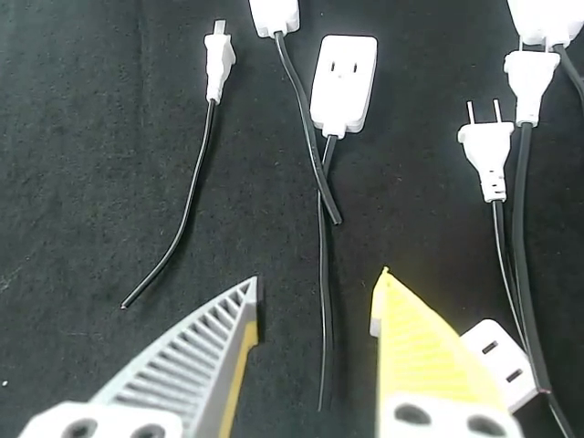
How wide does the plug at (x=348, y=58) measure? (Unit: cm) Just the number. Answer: 3.1
